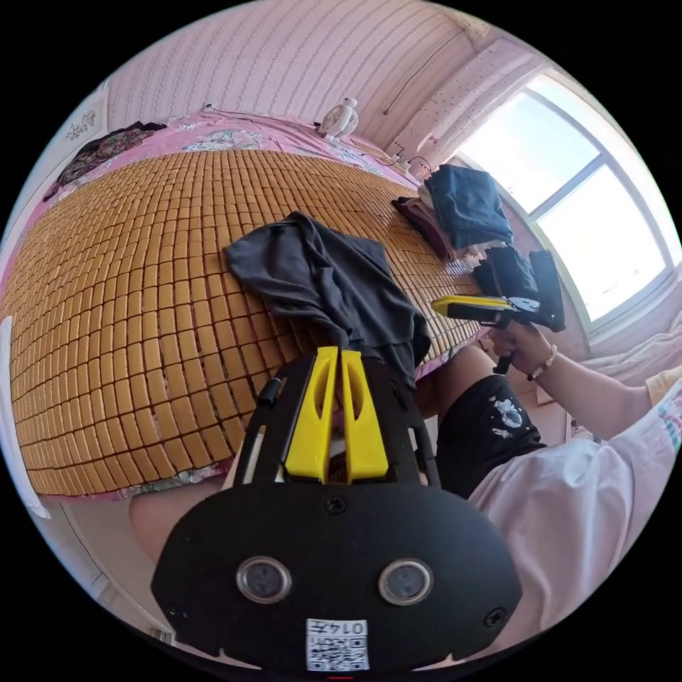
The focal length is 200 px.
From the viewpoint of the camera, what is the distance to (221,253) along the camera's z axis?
28.1cm

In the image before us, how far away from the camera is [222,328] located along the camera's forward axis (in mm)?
243

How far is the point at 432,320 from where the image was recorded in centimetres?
45.9

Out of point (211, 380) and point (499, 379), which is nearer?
point (211, 380)

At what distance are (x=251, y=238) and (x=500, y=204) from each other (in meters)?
0.904

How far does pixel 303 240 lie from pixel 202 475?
40.0cm

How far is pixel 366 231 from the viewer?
0.492m

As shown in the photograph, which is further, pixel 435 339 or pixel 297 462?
pixel 435 339

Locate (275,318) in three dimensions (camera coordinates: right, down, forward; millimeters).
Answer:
(-102, -41, 284)

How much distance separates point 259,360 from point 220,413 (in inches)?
3.33

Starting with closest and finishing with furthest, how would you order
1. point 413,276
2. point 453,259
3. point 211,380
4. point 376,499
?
point 376,499, point 211,380, point 413,276, point 453,259

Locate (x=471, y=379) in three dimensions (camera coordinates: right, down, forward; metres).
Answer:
(0.312, 0.082, 0.433)

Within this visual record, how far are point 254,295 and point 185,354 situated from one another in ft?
0.436

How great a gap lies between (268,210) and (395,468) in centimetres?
50.1

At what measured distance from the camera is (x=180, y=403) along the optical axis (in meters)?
0.185

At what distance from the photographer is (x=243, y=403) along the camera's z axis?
223 mm

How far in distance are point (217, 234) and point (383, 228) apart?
46.3 cm

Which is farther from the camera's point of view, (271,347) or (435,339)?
(435,339)

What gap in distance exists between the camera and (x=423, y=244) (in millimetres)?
625

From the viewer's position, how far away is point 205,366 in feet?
0.709

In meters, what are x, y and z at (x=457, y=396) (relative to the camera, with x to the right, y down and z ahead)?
(0.277, 0.122, 0.438)

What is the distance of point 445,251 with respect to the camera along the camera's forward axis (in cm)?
60.9

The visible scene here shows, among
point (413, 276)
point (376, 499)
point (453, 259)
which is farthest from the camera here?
point (453, 259)
